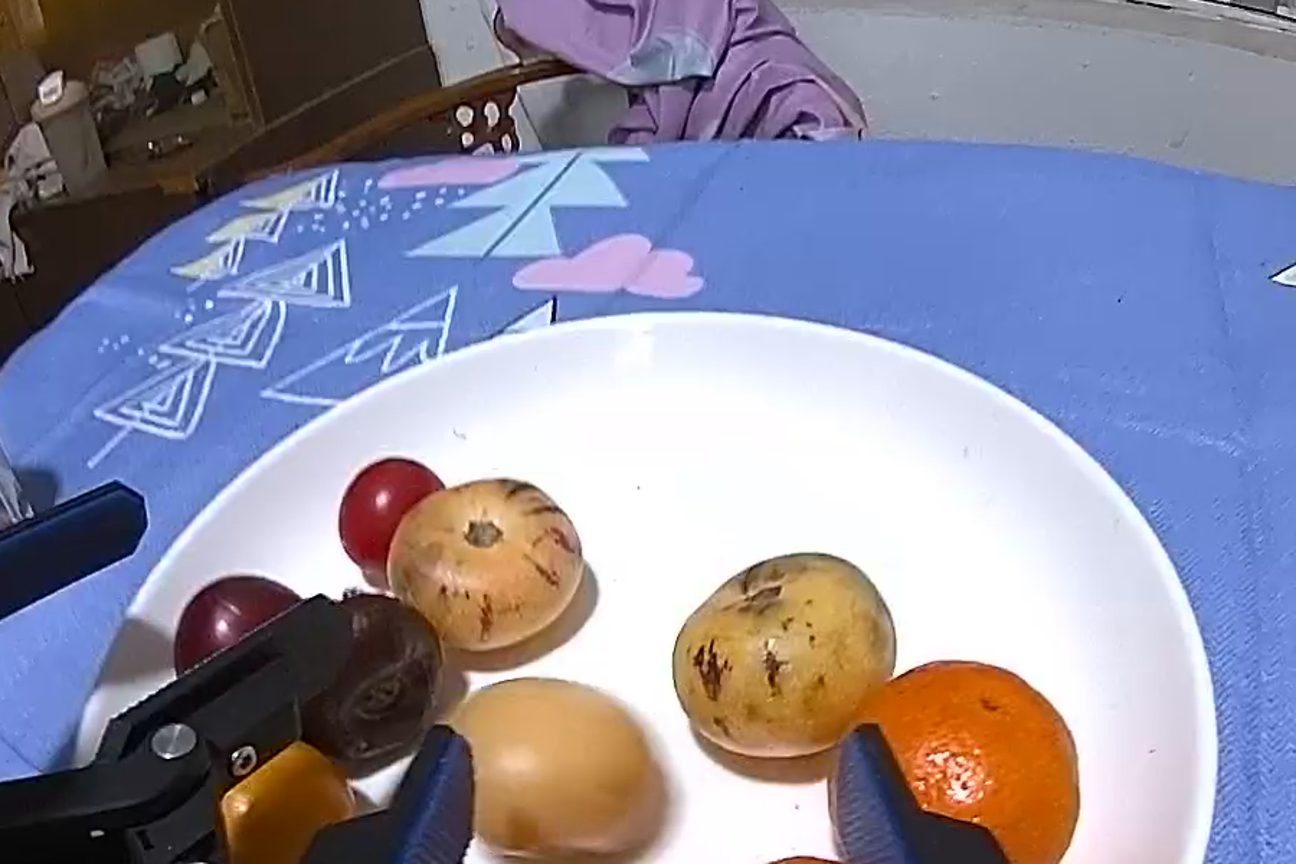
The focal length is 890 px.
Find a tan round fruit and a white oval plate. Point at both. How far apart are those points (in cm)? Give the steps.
Tan round fruit: pixel (481, 556), depth ~ 20.1 cm
White oval plate: pixel (697, 445), depth ~ 26.2 cm
Offset across the image ~ 6.0 cm
Depth offset = 26.2 - 20.1 = 6.1 cm
Distance = sqrt(offset across the image**2 + depth offset**2) = sqrt(6.0**2 + 6.1**2) = 8.6 cm
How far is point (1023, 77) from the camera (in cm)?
102.9
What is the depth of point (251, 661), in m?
0.135
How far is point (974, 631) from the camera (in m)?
0.202
